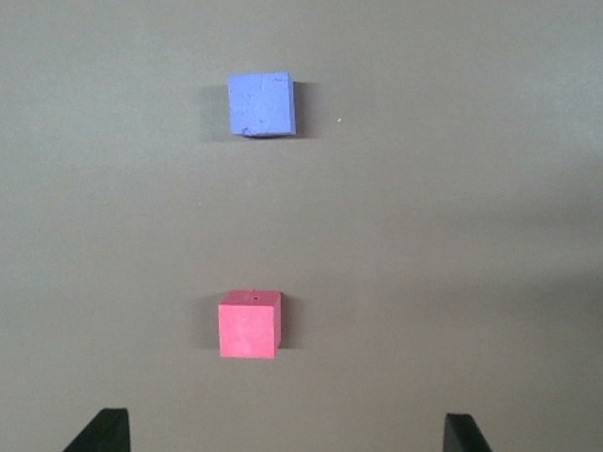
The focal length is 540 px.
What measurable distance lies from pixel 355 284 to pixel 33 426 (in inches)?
17.45

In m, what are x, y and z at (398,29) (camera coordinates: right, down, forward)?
(0.105, -0.211, 0.575)

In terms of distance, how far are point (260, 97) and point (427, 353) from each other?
0.344 metres

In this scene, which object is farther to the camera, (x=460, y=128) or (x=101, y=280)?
(x=101, y=280)

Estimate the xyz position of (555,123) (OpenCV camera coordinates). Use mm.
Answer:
(277, -112, 573)

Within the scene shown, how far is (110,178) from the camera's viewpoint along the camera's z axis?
0.622 meters

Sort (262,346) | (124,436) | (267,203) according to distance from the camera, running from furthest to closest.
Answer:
(267,203), (262,346), (124,436)

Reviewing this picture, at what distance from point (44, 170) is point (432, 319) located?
481mm

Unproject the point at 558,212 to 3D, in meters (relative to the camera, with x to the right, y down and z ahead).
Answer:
(0.287, -0.015, 0.584)

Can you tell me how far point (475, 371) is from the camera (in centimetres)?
61.4

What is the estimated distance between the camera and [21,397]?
0.667m

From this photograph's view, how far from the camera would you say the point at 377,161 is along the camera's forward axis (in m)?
0.595

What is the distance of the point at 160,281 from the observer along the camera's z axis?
24.91 inches

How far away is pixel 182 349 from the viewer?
2.103 ft

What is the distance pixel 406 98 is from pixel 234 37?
0.654 feet

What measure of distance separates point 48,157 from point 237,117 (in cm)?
24.2

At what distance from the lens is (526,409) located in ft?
2.017

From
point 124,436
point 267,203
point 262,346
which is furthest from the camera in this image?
point 267,203

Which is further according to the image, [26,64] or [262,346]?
[26,64]

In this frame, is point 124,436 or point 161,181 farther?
point 161,181

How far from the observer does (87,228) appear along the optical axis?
63.1cm

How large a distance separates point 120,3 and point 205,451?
0.532 metres

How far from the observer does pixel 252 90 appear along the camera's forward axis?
54.0cm
